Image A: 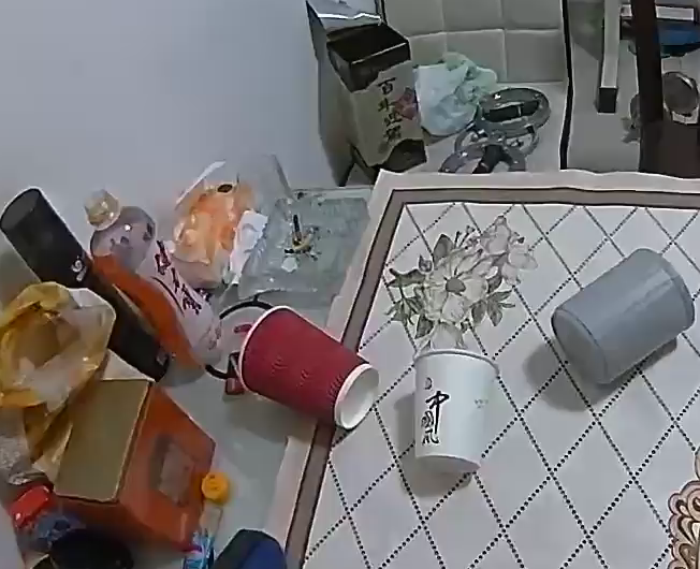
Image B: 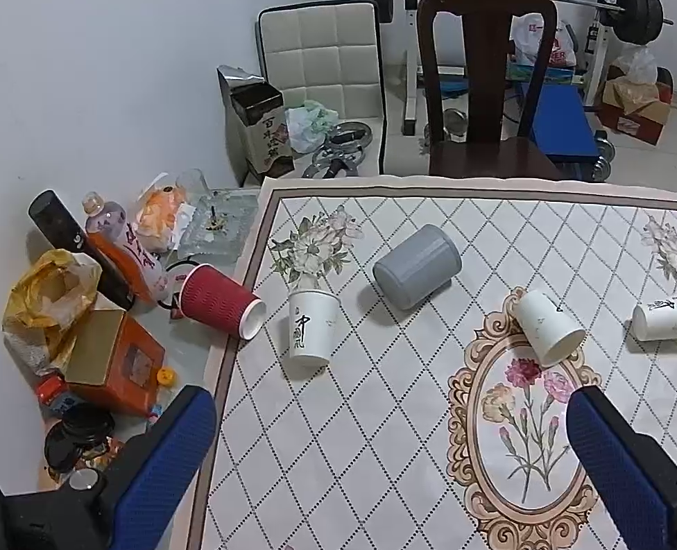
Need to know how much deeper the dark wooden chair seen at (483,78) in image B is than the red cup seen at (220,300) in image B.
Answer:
about 21.7 inches
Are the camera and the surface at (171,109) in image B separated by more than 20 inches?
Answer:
yes
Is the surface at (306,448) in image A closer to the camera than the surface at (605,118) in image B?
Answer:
yes
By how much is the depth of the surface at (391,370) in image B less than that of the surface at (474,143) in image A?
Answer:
27.7 inches
